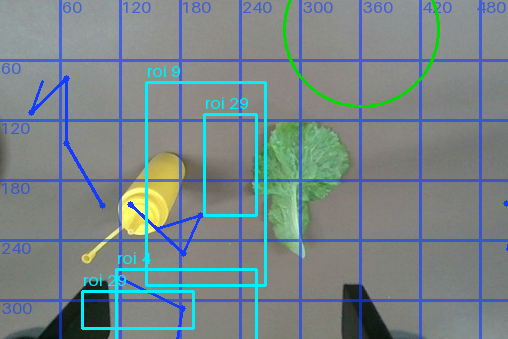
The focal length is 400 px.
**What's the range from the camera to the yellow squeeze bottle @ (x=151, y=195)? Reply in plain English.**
It's roughly 37.2 cm from the lens.

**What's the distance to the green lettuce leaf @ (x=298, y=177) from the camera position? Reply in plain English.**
Close to 49.7 cm.

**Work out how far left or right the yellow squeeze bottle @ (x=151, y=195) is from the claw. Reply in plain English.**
Maybe 8.4 cm to the left.

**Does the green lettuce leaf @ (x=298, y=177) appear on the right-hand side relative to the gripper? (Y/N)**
Y

